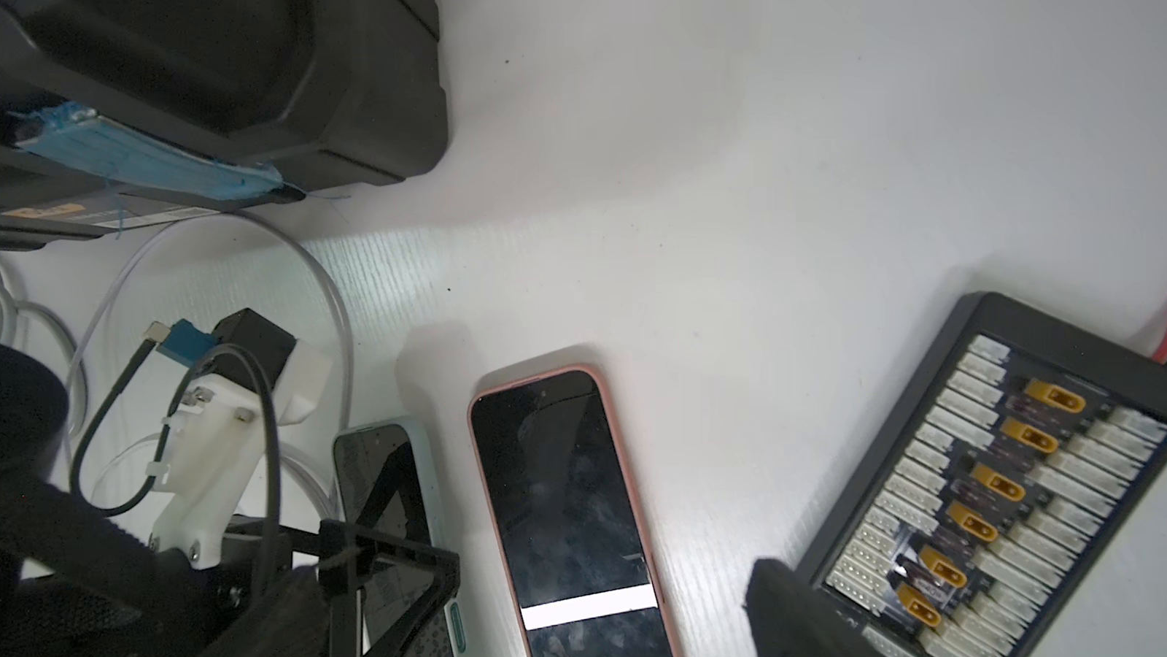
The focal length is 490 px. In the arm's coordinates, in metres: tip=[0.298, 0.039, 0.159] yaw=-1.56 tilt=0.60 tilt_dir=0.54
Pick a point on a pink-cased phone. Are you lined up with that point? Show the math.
Pink-cased phone: pixel (585, 368)
Where the gripper would land, going straight down: (634, 445)
Error right in the picture: about -0.022 m
Error up in the picture: about 0.034 m
Picture right, in the arm's axes = (cos(yaw), sin(yaw)) = (cos(-1.56), sin(-1.56)) = (0.011, -1.000)
Picture up, in the arm's axes = (-sin(yaw), cos(yaw)) = (1.000, 0.011)
Move = error right * picture right + error up * picture up = -0.022 * (0.011, -1.000) + 0.034 * (1.000, 0.011) = (0.034, 0.022) m
Goal = tip + move = (0.298, 0.039) + (0.034, 0.022) = (0.332, 0.061) m
Length of the move = sqrt(0.034^2 + 0.022^2) = 0.040 m
Lined up (within 0.02 m)? 0.040 >= 0.02, so no
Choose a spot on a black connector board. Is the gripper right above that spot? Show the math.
Black connector board: pixel (1037, 425)
Where the gripper would land, going straight down: (634, 445)
Error right in the picture: about 0.142 m
Error up in the picture: about 0.019 m
Picture right, in the arm's axes = (cos(yaw), sin(yaw)) = (cos(-1.56), sin(-1.56)) = (0.011, -1.000)
Picture up, in the arm's axes = (-sin(yaw), cos(yaw)) = (1.000, 0.011)
Move = error right * picture right + error up * picture up = 0.142 * (0.011, -1.000) + 0.019 * (1.000, 0.011) = (0.021, -0.142) m
Goal = tip + move = (0.298, 0.039) + (0.021, -0.142) = (0.319, -0.103) m
Length of the move = sqrt(0.021^2 + (-0.142)^2) = 0.144 m
Lined up (within 0.02 m)? 0.144 >= 0.02, so no
